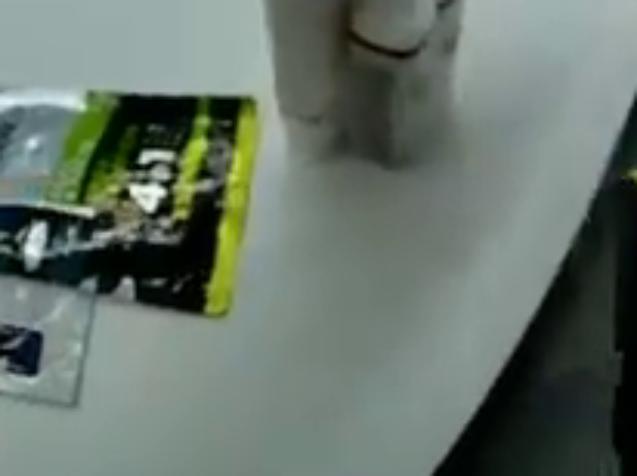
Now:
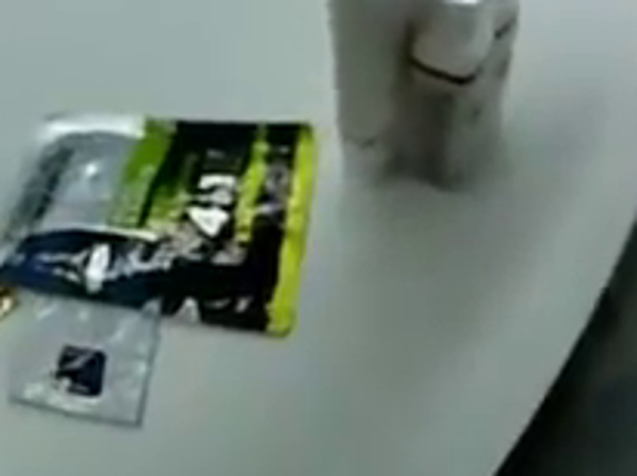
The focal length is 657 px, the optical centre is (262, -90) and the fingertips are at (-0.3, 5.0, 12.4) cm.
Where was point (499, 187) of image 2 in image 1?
[448, 166]
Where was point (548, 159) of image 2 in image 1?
[501, 135]
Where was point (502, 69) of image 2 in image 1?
[450, 43]
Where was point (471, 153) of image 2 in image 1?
[418, 130]
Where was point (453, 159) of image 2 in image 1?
[399, 136]
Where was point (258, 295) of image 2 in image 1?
[196, 274]
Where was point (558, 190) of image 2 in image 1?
[511, 167]
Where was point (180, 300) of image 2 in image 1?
[117, 278]
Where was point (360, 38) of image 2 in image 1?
[295, 10]
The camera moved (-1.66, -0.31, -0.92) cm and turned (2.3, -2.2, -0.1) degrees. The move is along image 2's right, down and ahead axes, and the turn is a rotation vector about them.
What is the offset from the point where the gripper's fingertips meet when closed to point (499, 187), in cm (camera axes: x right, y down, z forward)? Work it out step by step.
Match in image 1: (448, 166)
Lens distortion: too large to triangulate
Depth by eye ≈ 28.3 cm
Right of the camera ≈ 11.5 cm
Down from the camera ≈ 13.4 cm
Offset = (right, down, depth) - fingertips = (11.5, 13.4, 28.3) - (-0.3, 5.0, 12.4) = (11.8, 8.4, 15.9) cm
Between the fingers? no
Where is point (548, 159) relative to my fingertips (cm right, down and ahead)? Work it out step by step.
Match in image 1: (501, 135)
Lens distortion: too large to triangulate
Depth by eye ≈ 29.0 cm
Right of the camera ≈ 14.4 cm
Down from the camera ≈ 12.5 cm
Offset = (right, down, depth) - fingertips = (14.4, 12.5, 29.0) - (-0.3, 5.0, 12.4) = (14.7, 7.5, 16.6) cm
Between the fingers? no
